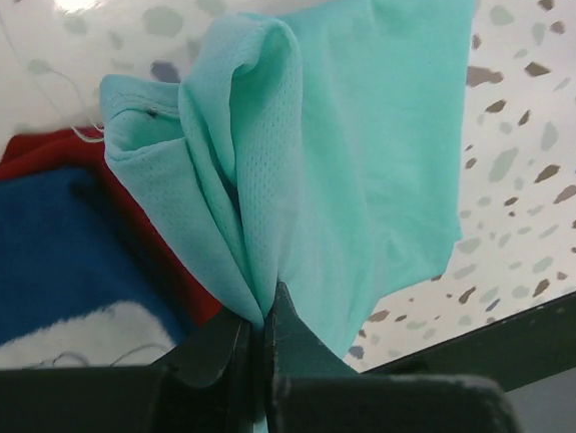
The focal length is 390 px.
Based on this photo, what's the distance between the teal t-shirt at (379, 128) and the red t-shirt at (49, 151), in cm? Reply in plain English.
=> The red t-shirt at (49, 151) lies at a distance from the teal t-shirt at (379, 128) of about 18.6 centimeters.
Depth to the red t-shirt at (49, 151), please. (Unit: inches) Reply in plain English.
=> The camera sees the red t-shirt at (49, 151) at a depth of 8.1 inches.
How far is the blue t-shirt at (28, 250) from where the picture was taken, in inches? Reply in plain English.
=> Measured from the camera, the blue t-shirt at (28, 250) is 8.2 inches away.
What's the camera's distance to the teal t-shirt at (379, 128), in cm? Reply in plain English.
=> Along the camera's viewing axis, the teal t-shirt at (379, 128) is 23.8 centimeters out.
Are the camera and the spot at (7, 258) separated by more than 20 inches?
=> no
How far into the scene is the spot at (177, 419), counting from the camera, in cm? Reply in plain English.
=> The z-distance from the camera to the spot at (177, 419) is 4.0 centimeters.
